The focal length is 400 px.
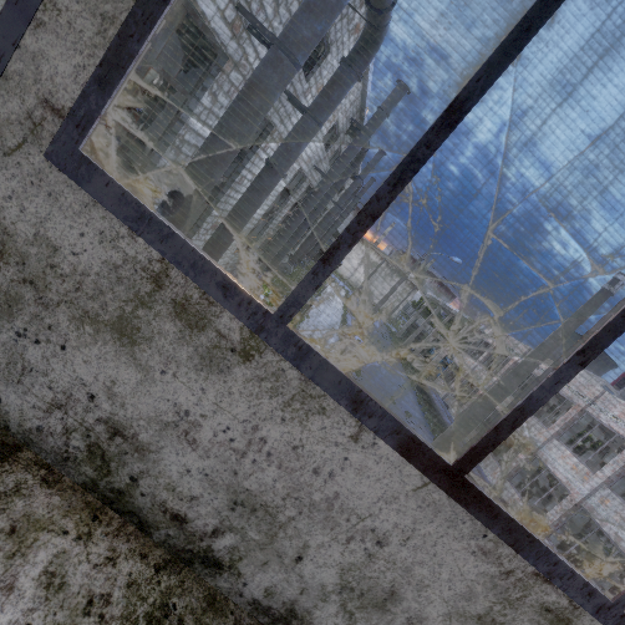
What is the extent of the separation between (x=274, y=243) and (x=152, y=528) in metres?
20.3

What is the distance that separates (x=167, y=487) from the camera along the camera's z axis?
1.28 m

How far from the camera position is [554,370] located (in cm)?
111

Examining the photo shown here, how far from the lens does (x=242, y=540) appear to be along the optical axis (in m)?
1.29

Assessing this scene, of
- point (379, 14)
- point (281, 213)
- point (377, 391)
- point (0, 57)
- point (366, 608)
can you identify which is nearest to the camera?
point (0, 57)

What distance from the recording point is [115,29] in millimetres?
1076

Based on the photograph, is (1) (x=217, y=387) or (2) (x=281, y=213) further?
(2) (x=281, y=213)

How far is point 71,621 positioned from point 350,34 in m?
14.3

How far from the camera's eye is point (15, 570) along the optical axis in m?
1.01

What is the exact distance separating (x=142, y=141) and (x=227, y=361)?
9154mm

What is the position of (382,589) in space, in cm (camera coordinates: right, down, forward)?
(24, 93, 127)

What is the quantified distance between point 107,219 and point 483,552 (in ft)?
5.00

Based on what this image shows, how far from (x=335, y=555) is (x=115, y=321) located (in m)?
1.02

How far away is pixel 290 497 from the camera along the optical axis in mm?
1248

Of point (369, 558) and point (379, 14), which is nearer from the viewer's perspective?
point (369, 558)

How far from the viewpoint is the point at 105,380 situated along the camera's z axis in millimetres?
1242

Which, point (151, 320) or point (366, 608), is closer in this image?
point (151, 320)

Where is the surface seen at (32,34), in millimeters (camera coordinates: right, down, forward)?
(-719, -713, 1098)

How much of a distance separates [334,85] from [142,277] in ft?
37.1

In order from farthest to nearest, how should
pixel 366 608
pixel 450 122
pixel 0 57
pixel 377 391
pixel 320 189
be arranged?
pixel 377 391, pixel 320 189, pixel 366 608, pixel 0 57, pixel 450 122

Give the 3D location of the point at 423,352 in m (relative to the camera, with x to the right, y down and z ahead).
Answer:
(16.97, 6.27, 59.75)

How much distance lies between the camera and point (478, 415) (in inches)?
336

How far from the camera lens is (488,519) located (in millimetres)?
1197
